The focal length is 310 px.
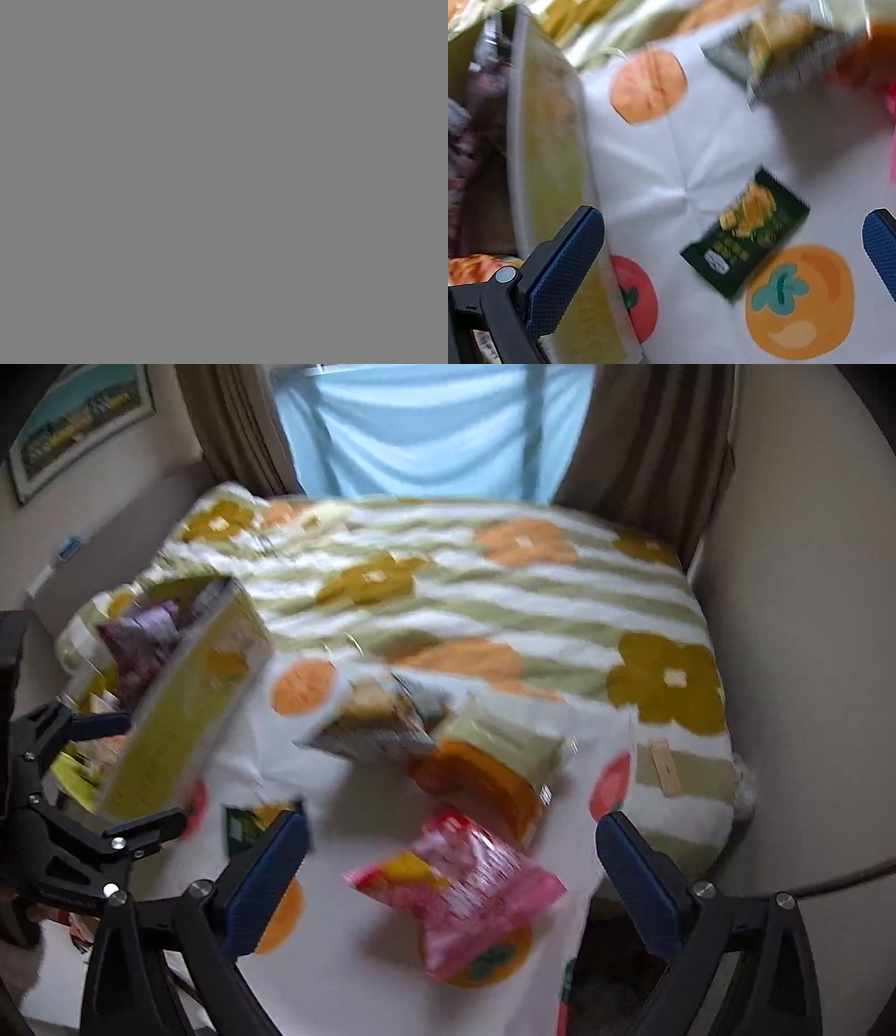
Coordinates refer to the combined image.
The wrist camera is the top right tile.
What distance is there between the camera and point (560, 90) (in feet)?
0.90

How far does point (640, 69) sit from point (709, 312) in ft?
0.80

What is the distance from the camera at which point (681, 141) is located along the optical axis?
28.7 centimetres

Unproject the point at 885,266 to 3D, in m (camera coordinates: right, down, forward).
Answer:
(0.067, 0.031, 0.082)

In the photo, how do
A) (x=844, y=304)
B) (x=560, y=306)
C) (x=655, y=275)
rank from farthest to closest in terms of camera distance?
(x=655, y=275)
(x=844, y=304)
(x=560, y=306)

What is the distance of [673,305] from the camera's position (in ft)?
0.81

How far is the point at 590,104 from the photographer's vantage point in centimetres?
31.9

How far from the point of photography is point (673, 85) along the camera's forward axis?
0.30 meters

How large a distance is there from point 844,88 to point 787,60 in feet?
0.26

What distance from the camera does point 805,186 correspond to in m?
0.24

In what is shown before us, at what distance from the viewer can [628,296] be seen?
0.853 ft

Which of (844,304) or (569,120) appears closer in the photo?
(844,304)

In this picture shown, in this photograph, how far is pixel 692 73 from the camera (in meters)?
0.29

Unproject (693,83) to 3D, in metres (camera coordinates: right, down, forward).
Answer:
(0.020, -0.096, 0.292)

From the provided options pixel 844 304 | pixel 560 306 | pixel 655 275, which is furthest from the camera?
pixel 655 275

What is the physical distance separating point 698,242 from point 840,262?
0.382ft

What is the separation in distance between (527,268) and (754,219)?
19.5 cm

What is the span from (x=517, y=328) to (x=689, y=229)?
0.21 metres

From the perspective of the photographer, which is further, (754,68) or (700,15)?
(700,15)

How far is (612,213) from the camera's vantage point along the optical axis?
282 mm

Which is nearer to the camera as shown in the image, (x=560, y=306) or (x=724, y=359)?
(x=560, y=306)

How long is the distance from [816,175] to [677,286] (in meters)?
0.15

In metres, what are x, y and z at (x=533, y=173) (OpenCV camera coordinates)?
(-0.096, -0.002, 0.199)
